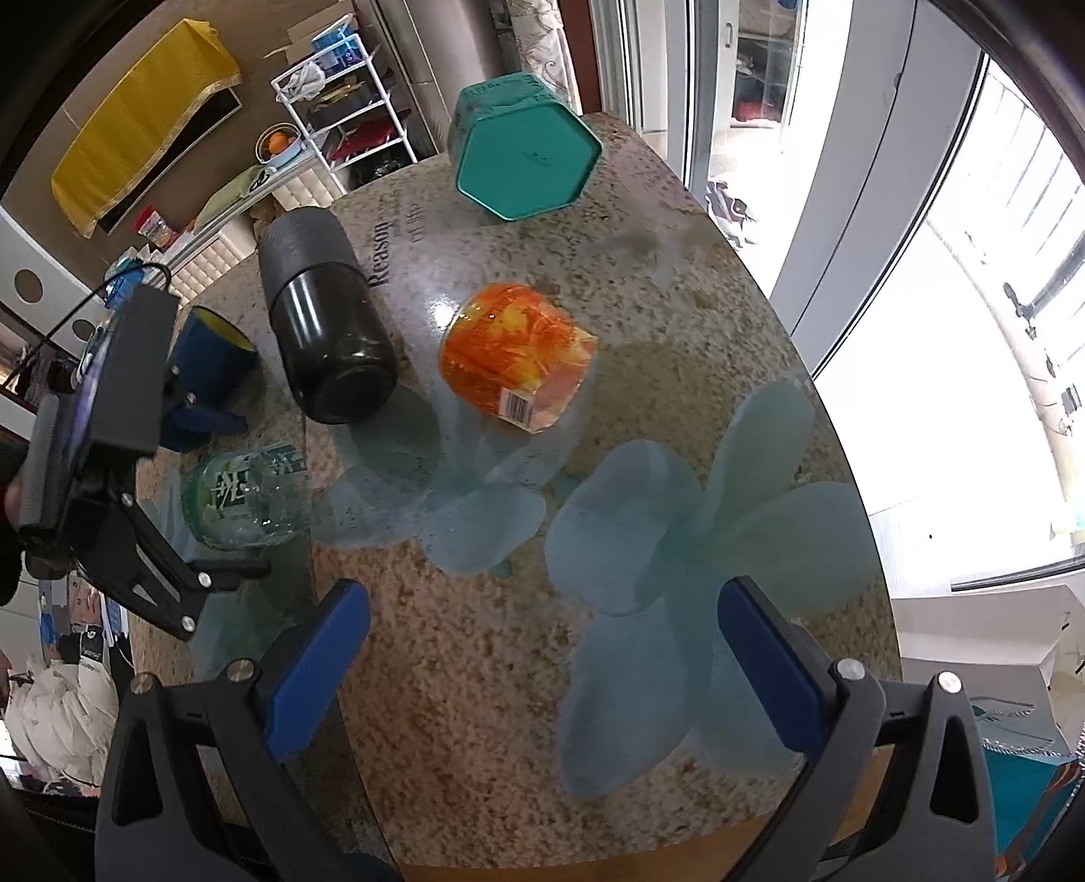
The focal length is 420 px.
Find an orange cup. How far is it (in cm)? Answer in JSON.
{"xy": [515, 356], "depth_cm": 17.5}
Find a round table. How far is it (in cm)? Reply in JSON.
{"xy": [678, 285], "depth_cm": 24.2}
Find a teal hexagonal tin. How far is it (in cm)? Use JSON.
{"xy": [525, 159], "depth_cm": 23.1}
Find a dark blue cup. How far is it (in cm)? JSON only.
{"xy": [210, 356], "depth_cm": 23.8}
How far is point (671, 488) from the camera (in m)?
0.205
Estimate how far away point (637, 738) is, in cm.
16.9
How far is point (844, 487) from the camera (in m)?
0.188
